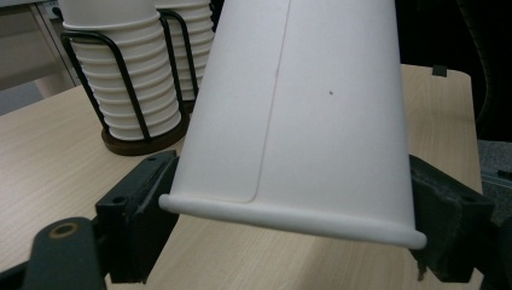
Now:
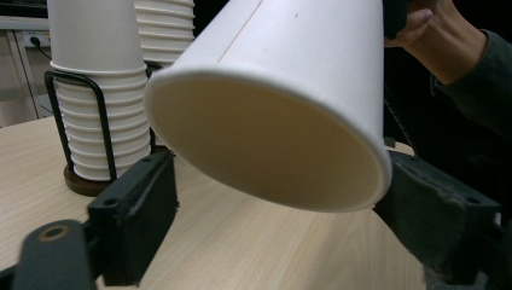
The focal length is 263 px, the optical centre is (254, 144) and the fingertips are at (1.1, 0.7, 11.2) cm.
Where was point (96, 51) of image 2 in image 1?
[104, 3]
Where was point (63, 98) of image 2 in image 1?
[83, 60]
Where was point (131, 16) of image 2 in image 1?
out of view
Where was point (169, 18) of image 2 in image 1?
out of view
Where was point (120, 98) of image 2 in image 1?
[138, 53]
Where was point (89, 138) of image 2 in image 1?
[117, 98]
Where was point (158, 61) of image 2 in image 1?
[172, 7]
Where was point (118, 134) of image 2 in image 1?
[144, 92]
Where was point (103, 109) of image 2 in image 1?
[123, 66]
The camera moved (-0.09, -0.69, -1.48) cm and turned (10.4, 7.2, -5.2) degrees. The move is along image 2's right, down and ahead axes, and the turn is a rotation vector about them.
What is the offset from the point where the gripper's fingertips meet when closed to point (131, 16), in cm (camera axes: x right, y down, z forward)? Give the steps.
In image 1: out of view, so can't triangulate
Estimated depth ≈ 23.5 cm
Right of the camera ≈ -11.2 cm
Down from the camera ≈ -11.6 cm
Offset = (right, down, depth) - fingertips = (-11.2, -11.6, 23.5) - (1.1, 0.7, 11.2) = (-12.3, -12.3, 12.3) cm
Between the fingers? no
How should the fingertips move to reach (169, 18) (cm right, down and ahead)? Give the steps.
In image 1: out of view, so can't triangulate
Estimated depth ≈ 28.3 cm
Right of the camera = (x - centre x) * depth / focal length = (169 - 254) * 28.3 / 263 = -9.1 cm
Down from the camera = (y - centre y) * depth / focal length = (18 - 144) * 28.3 / 263 = -13.6 cm
Offset = (right, down, depth) - fingertips = (-9.1, -13.6, 28.3) - (1.1, 0.7, 11.2) = (-10.2, -14.3, 17.1) cm
Between the fingers? no
